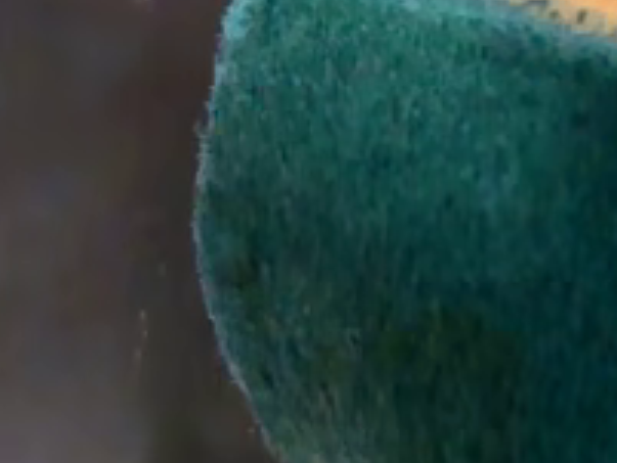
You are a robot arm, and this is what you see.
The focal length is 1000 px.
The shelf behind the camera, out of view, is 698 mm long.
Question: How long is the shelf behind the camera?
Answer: The shelf behind the camera is 698 mm long.

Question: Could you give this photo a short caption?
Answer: Close-up of a fuzzy green pad

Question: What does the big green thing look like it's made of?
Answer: It seems to be made of a fuzzy, fibrous material, like a scouring pad.

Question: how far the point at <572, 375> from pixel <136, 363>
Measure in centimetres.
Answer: around 18.8 centimetres

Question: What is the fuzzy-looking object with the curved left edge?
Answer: Probably a scouring sponge

